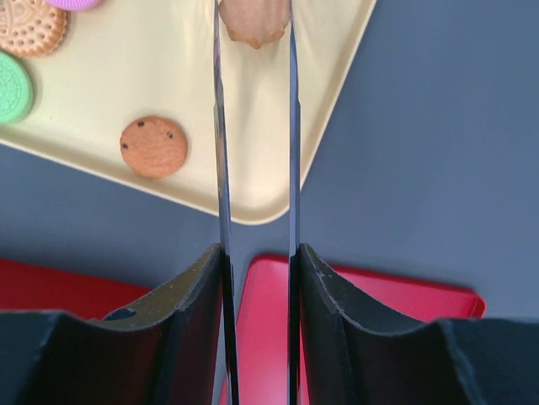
What's the approach distance from the fingertips to the tray located at (x=133, y=59)? Answer: 0.126 meters.
Gripper needs to go left or right to reach the orange cookie located at (x=152, y=143)? Answer: Left.
How far are the fingers' ends from the green cookie located at (x=15, y=83)? Answer: 0.187 meters.
State whether the tray located at (x=133, y=59) appears left or right of the gripper. Answer: Left.
i need the depth for the orange cookie located at (x=152, y=143) Answer: 0.217 meters.
